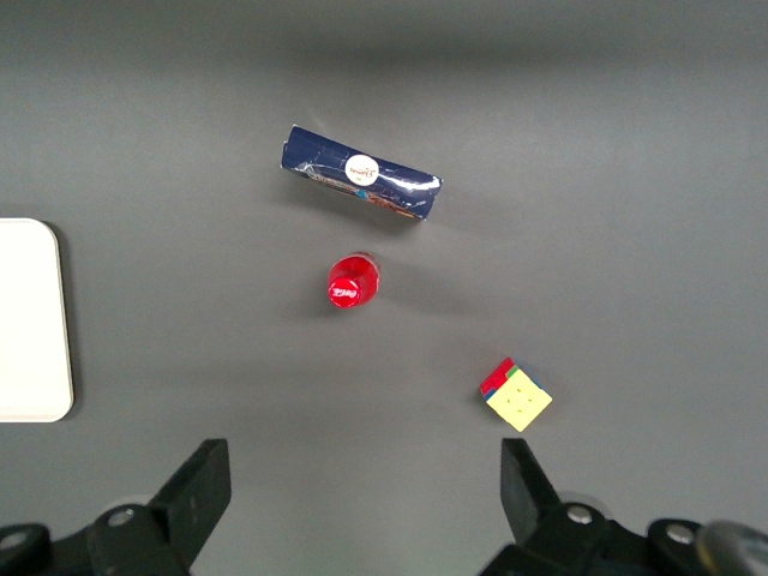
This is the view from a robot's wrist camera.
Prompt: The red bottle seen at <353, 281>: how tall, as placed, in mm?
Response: 185 millimeters

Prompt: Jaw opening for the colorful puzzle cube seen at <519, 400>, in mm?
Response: 70 millimeters

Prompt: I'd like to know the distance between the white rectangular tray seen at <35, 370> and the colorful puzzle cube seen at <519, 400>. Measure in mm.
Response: 623 millimeters

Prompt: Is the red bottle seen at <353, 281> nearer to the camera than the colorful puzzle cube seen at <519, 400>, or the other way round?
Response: The red bottle

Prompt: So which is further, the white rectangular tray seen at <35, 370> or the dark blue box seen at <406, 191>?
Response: The white rectangular tray

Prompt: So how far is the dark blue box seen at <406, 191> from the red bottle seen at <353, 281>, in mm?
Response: 107 millimeters

